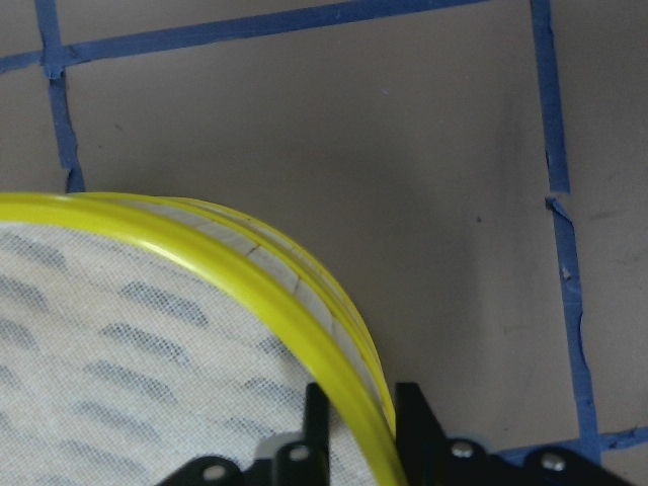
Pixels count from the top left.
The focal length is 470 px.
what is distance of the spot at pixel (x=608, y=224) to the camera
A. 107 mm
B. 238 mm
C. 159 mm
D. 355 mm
B
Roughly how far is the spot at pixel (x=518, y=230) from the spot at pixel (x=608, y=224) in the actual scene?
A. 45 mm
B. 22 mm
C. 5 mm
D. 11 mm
A
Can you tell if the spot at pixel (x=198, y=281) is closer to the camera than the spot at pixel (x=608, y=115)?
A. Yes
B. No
A
